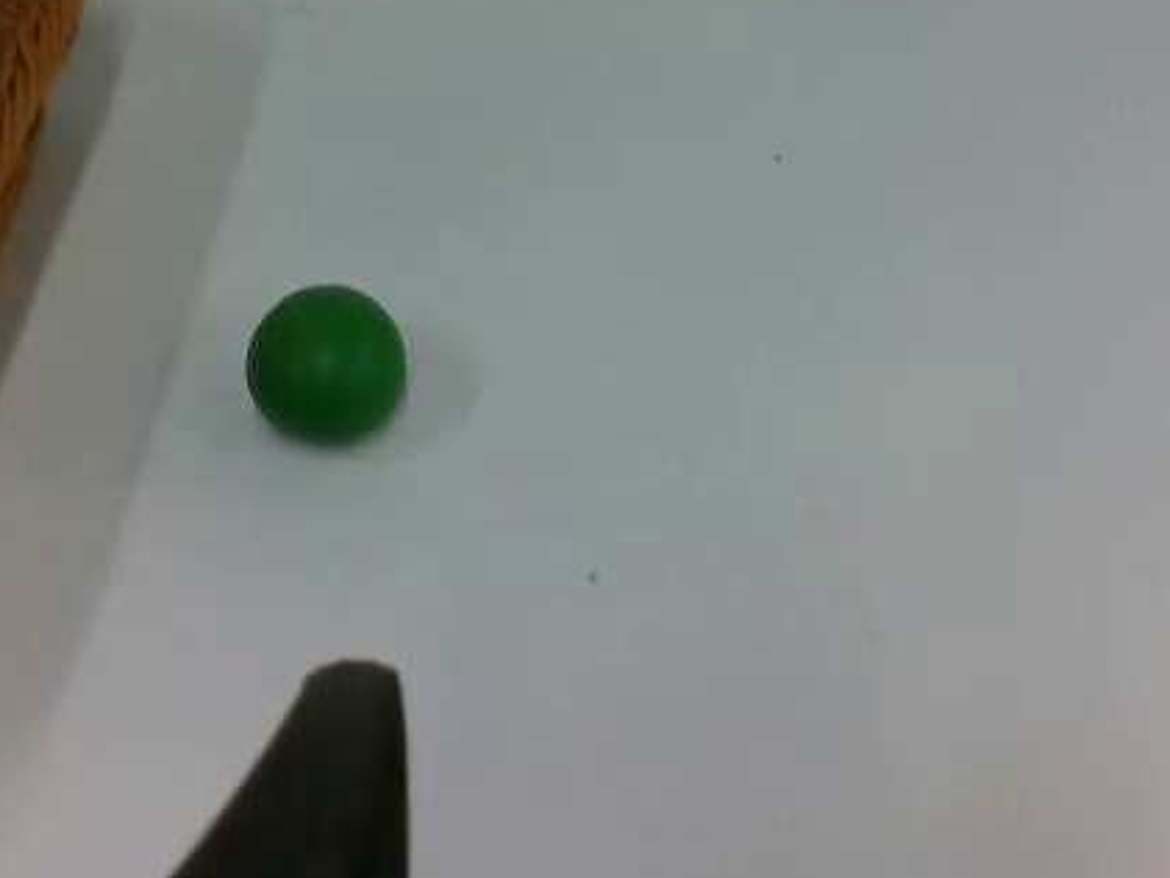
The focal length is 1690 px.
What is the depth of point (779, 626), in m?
0.441
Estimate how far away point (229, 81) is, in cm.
58.3
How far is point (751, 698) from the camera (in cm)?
42.7
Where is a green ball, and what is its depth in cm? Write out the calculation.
Location: (326, 357)
Edge pixels: (248, 365), (404, 365)
Size in pixels = 404 - 248 = 156 px
Actual size ~ 4.3 cm
Distance = focal length * actual size / size in pixels = 1690 * 4.3 / 156 = 46.6 cm
